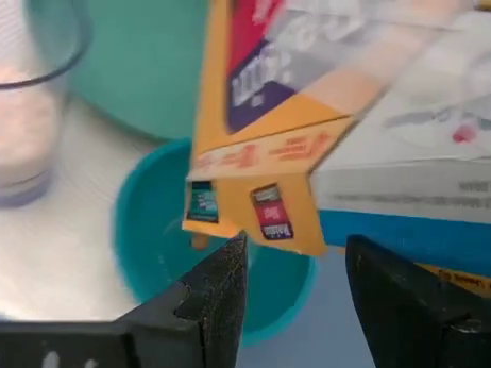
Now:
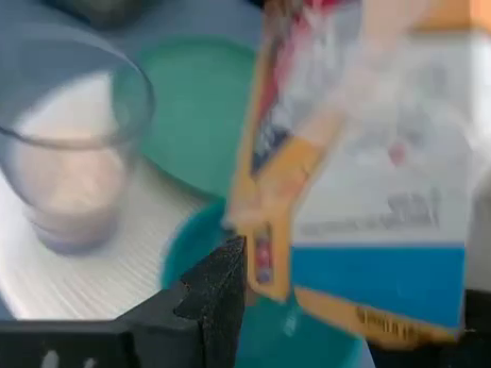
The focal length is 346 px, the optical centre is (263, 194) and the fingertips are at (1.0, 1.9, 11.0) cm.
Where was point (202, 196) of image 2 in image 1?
[151, 139]
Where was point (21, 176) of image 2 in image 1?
out of view
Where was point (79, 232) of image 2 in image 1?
[10, 184]
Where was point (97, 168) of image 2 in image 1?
[24, 111]
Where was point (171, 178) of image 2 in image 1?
[113, 120]
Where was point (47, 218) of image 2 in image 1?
out of view
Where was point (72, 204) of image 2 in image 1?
out of view
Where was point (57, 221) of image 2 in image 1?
out of view
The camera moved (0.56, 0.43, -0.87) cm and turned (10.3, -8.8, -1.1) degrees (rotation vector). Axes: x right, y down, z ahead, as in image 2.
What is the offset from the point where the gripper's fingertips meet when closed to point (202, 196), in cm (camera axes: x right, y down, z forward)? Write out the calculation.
Match in image 1: (151, 139)
Lens distortion: small
Without the rotation = (151, 139) rotated by (-10.3, 8.8, 1.1) degrees = (209, 201)
Shift in x = 209 − 202 = 7 px, too small to triangulate
Depth by eye ≈ 33.9 cm
Right of the camera = (x − centre x) × depth / focal length = (202 − 263) × 33.9 / 346 = -6.0 cm
Down from the camera = (y − centre y) × depth / focal length = (196 − 194) × 33.9 / 346 = 0.2 cm
Offset = (right, down, depth) − fingertips = (-6.0, 0.2, 33.9) − (1.0, 1.9, 11.0) = (-7.0, -1.7, 22.9) cm
Would closing now pinch that exact spot? no
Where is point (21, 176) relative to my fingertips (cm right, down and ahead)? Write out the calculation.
Match in image 1: out of view, so can't triangulate
Depth by eye ≈ 18.1 cm
Right of the camera ≈ -12.8 cm
Down from the camera ≈ -1.0 cm
Offset = (right, down, depth) − fingertips = (-12.8, -1.0, 18.1) − (1.0, 1.9, 11.0) = (-13.8, -2.9, 7.1) cm
Would closing now pinch that exact spot? no
